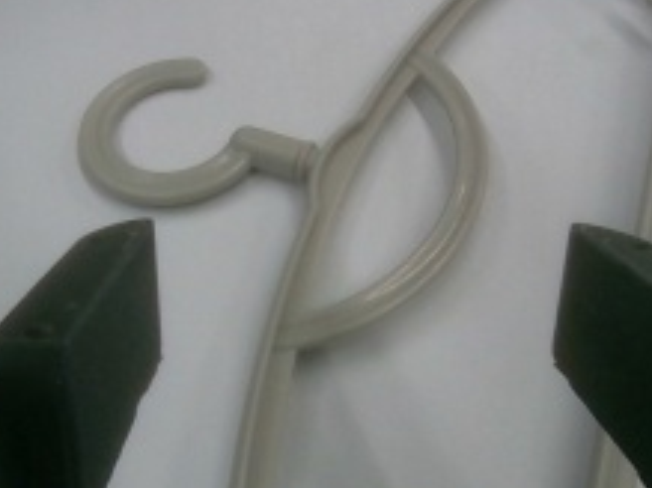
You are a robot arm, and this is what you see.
range to the surface at (x=549, y=52) (centimetres): 24.4
the surface at (x=177, y=477) depth from viewpoint (centimetres): 16.3
measured distance the surface at (x=549, y=52) to the surface at (x=177, y=477) (centimetres): 19.6
less depth (the surface at (x=183, y=96) vs the surface at (x=552, y=477)): surface at (x=552, y=477)
